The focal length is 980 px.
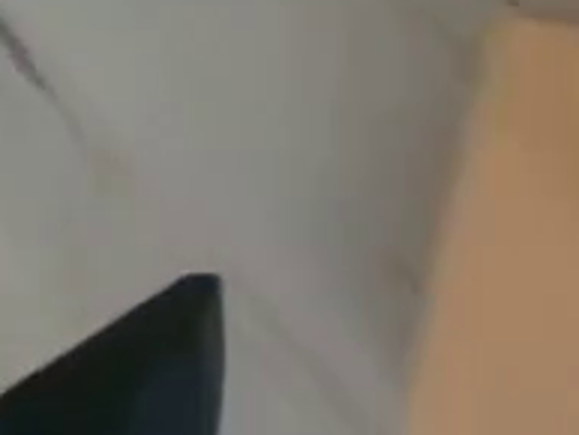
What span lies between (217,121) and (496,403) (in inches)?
2.39

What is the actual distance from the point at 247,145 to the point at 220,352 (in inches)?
2.61

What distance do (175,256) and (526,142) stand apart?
0.204ft

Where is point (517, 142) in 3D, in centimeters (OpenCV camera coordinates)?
(3.2, -1.0, 13.2)

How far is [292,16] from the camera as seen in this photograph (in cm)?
14.7

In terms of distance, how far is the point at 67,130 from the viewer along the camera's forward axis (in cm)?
16.7

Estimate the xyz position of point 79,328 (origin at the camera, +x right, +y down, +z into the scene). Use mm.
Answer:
(-36, 19, 173)

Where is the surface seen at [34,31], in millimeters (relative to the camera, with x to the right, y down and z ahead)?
(-42, -31, 166)

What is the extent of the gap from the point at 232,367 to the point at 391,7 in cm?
6.4

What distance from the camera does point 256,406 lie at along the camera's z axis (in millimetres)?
161

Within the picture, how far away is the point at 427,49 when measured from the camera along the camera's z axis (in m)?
0.14

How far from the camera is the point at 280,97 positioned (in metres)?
0.15

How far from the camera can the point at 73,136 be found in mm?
166

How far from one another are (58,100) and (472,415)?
85mm

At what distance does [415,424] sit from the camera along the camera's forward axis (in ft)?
0.47

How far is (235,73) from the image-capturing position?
0.15m

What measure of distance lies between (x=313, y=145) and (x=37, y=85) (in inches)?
2.00

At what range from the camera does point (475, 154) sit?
13.5cm
